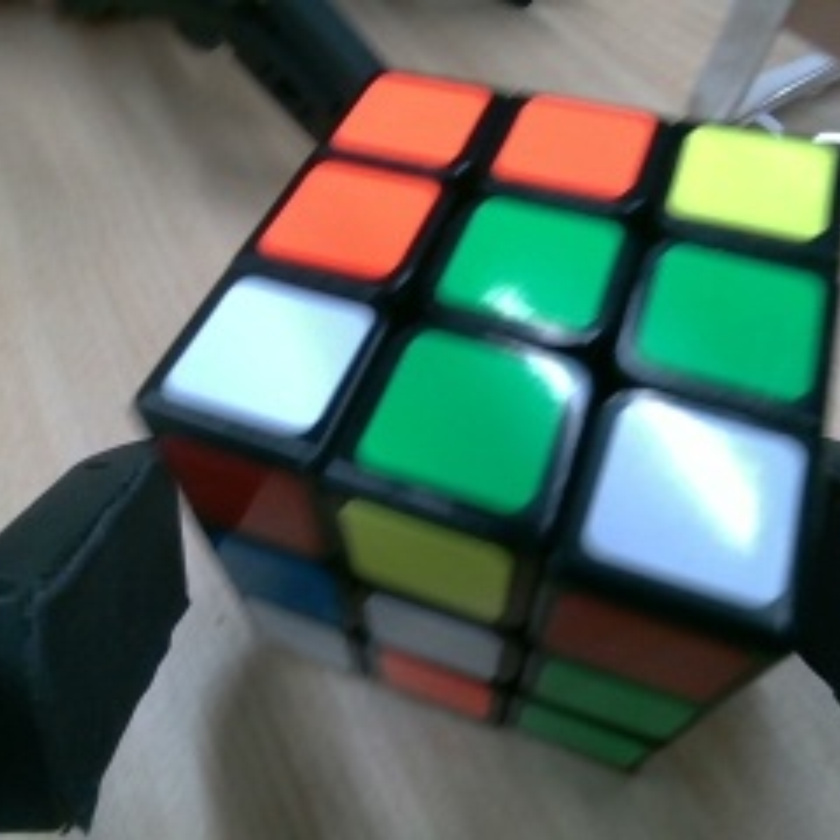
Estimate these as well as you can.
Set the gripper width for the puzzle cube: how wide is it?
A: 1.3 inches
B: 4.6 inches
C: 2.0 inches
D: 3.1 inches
C
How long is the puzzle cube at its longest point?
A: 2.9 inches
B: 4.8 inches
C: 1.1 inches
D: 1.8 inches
A
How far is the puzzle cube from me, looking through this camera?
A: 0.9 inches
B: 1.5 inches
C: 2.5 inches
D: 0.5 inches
C
